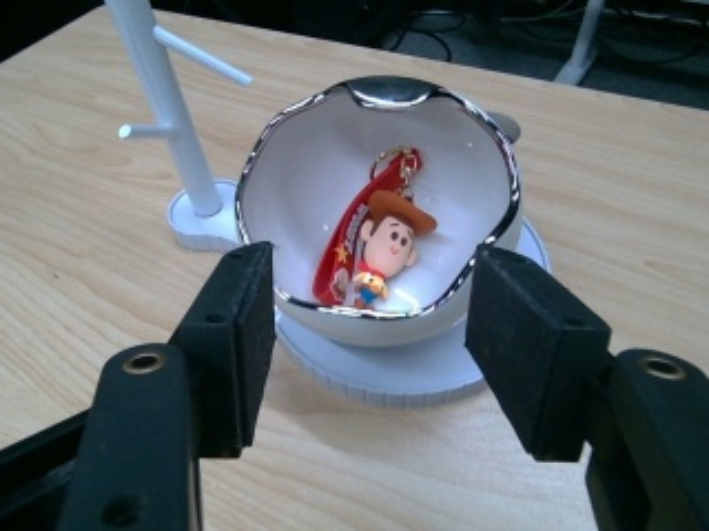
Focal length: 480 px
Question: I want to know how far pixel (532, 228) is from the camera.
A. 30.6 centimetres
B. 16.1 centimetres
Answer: A. 30.6 centimetres

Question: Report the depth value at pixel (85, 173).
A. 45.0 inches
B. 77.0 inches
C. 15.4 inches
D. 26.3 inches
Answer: C. 15.4 inches

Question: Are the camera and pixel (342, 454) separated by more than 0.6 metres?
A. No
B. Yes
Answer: A. No

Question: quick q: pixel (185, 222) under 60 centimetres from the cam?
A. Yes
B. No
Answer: A. Yes

